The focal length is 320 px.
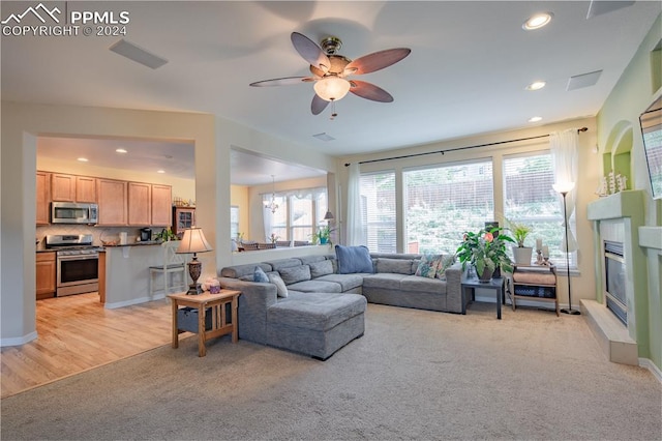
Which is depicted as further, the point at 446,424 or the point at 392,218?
the point at 392,218

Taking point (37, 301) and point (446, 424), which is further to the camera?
point (37, 301)

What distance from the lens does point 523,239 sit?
4.83 metres

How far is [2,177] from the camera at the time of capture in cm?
360

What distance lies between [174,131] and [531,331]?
4.93m

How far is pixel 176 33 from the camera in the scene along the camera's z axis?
238cm

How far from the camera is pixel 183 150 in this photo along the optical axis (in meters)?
5.50

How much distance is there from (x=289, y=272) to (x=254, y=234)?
6.00 metres

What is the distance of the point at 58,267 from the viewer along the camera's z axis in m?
6.05

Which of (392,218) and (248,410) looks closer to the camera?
(248,410)

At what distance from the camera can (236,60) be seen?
279cm

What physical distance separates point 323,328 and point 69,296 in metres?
5.88

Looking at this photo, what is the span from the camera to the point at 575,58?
292 cm

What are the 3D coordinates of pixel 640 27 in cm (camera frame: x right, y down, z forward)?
(238, -148, 246)

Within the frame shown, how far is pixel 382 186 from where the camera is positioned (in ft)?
21.1

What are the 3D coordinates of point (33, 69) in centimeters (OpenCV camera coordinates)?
(-264, -134, 285)

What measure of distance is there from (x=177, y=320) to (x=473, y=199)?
4.75 meters

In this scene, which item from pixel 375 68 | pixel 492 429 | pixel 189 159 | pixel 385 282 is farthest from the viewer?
pixel 189 159

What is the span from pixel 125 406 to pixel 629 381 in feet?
12.6

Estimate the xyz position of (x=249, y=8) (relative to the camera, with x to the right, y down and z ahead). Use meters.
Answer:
(-0.54, -1.40, 2.12)

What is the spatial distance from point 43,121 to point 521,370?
556 centimetres

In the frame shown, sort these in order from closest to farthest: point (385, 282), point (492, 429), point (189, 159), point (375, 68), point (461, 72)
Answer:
point (492, 429), point (375, 68), point (461, 72), point (385, 282), point (189, 159)

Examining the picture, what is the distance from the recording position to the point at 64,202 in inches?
246
